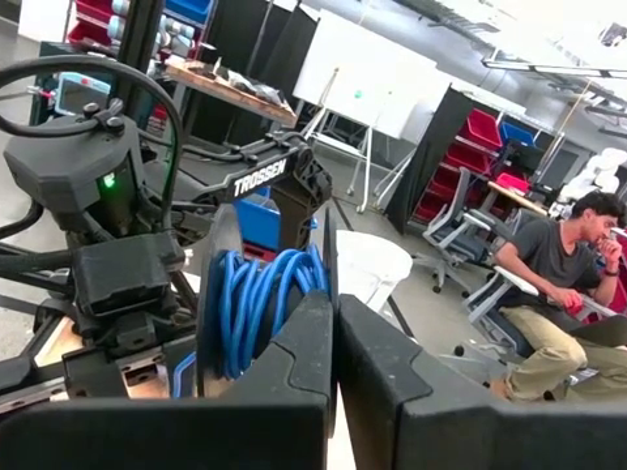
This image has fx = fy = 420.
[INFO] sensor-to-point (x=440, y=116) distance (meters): 4.7
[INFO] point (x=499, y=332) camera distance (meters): 2.3
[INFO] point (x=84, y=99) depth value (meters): 2.1
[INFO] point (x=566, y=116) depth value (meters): 5.2
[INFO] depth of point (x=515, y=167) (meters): 4.5
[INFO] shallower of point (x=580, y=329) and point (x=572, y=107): point (x=580, y=329)
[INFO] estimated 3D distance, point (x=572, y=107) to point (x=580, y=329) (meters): 4.1
